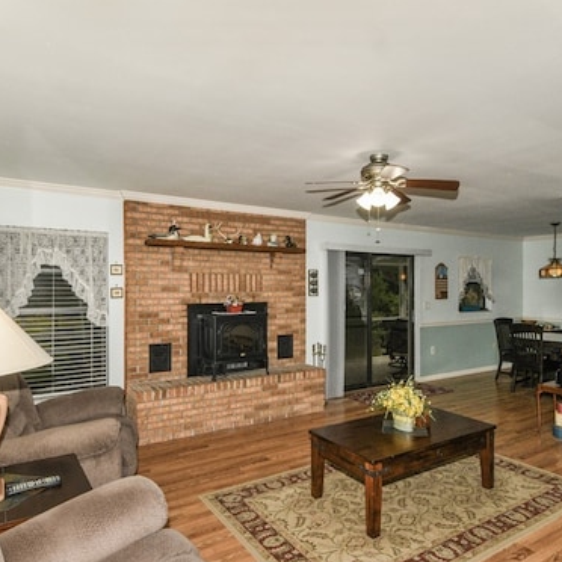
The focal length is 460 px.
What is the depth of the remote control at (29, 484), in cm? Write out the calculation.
Edges: (4, 490), (61, 478)
True span across the line of sight ≈ 23.9 cm
Span in the image = √((61 - 4)² + (490 - 478)²) = 58 px
Distance = focal length × true span / span in the image = 460 × 23.9 / 58 = 189.6 cm
